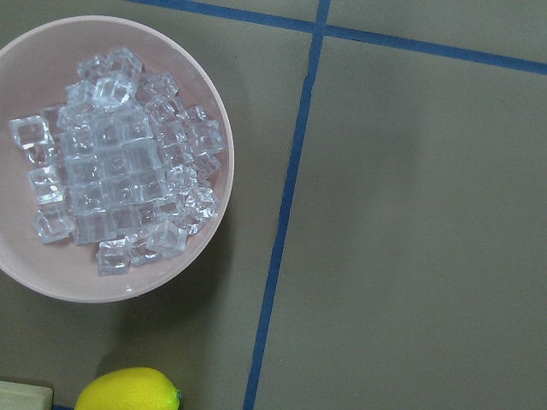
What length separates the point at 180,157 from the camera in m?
0.32

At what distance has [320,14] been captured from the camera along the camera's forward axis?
366 millimetres

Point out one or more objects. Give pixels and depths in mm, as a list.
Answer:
- pink bowl [218, 128]: 306 mm

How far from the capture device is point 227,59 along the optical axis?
36.9 cm

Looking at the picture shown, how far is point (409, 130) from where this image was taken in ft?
1.20

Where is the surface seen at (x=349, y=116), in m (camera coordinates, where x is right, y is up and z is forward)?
(0.070, 0.081, 0.367)

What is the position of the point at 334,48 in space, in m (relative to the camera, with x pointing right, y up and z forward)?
(0.056, 0.144, 0.366)

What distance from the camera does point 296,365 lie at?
373 mm

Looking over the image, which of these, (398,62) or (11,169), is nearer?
(11,169)

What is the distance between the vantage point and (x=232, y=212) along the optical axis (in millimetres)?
372

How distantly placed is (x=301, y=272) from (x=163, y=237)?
5.18 inches

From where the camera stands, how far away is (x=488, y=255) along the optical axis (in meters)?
0.37

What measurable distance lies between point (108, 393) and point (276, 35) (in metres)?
0.35

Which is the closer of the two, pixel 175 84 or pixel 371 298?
pixel 175 84

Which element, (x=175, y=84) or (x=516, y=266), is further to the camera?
(x=516, y=266)

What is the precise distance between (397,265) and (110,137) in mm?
273

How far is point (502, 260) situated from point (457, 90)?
0.538 feet

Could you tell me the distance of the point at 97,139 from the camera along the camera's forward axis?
31.3 centimetres
